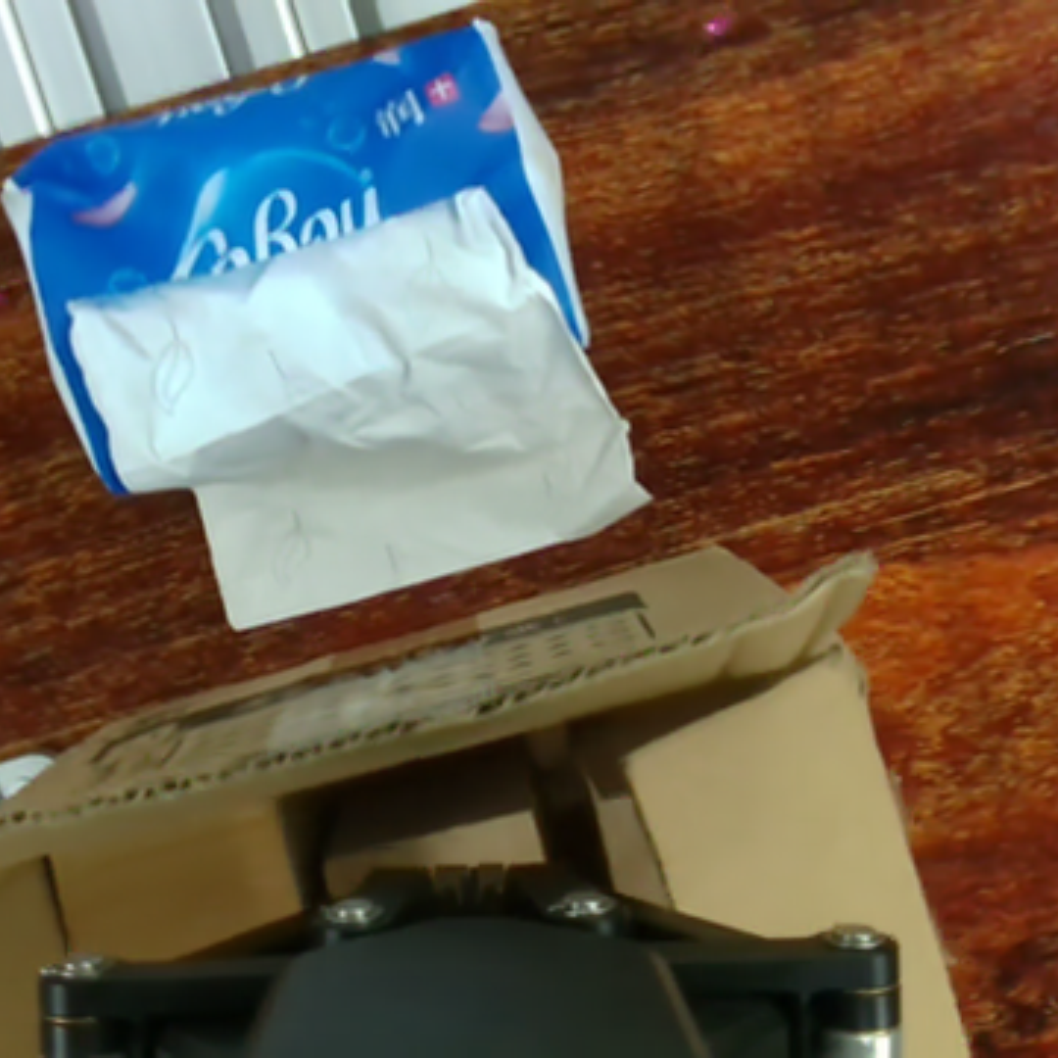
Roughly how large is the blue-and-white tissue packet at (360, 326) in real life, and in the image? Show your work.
Physical size ≈ 14.4 cm
Endpoints: (69, 407), (571, 269)
Size in pixels = sqrt((571 - 69)^2 + (407 - 269)^2) = 521 px
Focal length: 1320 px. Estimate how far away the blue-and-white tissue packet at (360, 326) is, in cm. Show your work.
Depth = focal length * physical size / size in pixels = 1320 * 14.4 / 521 = 36.5 cm
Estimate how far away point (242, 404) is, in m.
0.362
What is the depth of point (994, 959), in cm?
43.4
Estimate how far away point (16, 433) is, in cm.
41.4
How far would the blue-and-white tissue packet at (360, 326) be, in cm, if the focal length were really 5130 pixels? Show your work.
Depth = focal length * physical size / size in pixels = 5130 * 14.4 / 521 = 141.8 cm
